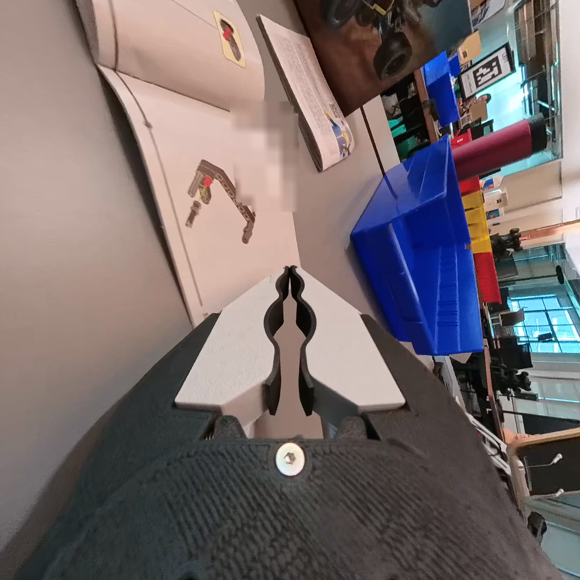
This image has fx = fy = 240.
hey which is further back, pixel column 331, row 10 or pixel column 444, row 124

Pixel column 444, row 124.

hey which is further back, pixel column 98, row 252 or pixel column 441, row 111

Pixel column 441, row 111.

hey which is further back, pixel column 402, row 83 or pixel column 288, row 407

Pixel column 402, row 83.

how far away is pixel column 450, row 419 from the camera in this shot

About 61 millimeters.

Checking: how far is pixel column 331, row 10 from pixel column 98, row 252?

About 347 millimeters.

